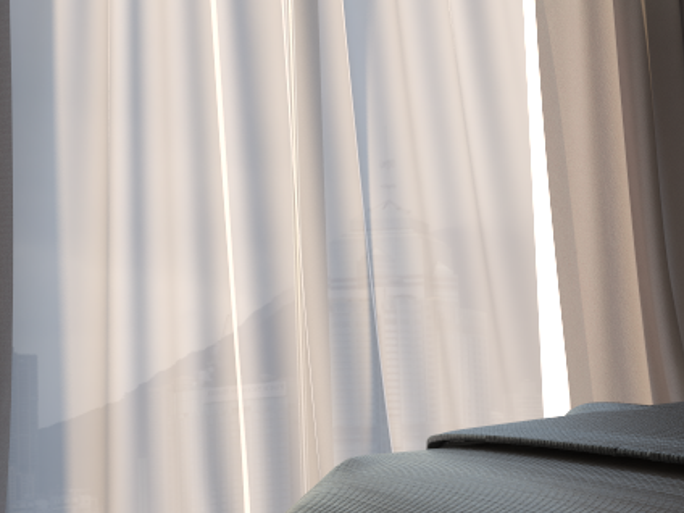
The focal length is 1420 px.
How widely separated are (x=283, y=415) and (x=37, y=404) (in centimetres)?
58

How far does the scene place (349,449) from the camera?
3.63 meters

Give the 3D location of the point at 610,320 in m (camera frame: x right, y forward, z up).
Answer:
(0.75, 3.90, -0.18)

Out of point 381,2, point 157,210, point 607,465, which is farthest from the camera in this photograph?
point 381,2

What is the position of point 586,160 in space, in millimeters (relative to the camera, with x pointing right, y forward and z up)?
(688, 3943, 270)

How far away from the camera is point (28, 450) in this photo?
3287 mm

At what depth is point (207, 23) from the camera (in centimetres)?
347

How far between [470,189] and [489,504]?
245 cm

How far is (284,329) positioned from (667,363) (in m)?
1.09

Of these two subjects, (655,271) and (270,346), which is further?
(655,271)

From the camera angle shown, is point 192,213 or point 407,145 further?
point 407,145

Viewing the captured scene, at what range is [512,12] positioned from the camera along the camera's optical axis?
12.8ft

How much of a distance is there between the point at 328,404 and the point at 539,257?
0.72 m

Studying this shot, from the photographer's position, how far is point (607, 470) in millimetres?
1378

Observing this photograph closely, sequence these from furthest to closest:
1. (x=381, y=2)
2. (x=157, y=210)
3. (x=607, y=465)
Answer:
(x=381, y=2)
(x=157, y=210)
(x=607, y=465)

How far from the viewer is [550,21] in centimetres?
391

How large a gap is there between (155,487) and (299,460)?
347 mm

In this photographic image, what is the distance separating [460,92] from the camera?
381 centimetres

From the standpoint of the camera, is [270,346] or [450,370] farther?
[450,370]

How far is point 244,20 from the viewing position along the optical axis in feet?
11.7

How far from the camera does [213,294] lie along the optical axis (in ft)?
11.3

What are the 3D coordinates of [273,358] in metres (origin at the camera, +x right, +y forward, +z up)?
(-0.16, 3.53, -0.25)

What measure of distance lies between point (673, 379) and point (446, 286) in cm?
68
